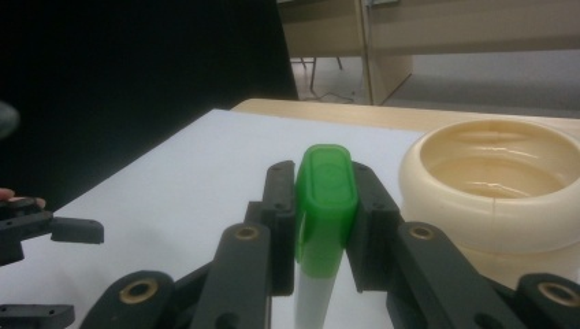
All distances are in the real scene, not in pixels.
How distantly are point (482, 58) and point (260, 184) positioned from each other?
2.185m

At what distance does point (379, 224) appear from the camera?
0.075 meters

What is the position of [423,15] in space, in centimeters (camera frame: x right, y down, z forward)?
(60.4, -67.0, 133.4)

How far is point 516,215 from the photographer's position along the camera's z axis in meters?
0.140

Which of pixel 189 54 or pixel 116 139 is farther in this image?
pixel 189 54

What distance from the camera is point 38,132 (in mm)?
658

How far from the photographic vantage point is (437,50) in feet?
4.579

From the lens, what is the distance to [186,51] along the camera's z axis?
3.351 feet

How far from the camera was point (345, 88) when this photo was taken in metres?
2.076

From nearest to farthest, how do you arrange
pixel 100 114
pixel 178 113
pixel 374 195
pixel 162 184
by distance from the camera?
pixel 374 195 < pixel 162 184 < pixel 100 114 < pixel 178 113

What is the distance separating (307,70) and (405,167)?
2454mm

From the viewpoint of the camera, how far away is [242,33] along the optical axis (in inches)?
48.07

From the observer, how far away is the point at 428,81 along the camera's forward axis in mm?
1885

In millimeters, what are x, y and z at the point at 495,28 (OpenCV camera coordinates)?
(851, -561, 1217)

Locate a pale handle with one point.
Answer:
(315, 298)

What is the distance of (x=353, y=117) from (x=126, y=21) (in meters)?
0.727

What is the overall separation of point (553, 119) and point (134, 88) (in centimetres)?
92.8

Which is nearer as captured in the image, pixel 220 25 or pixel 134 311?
pixel 134 311
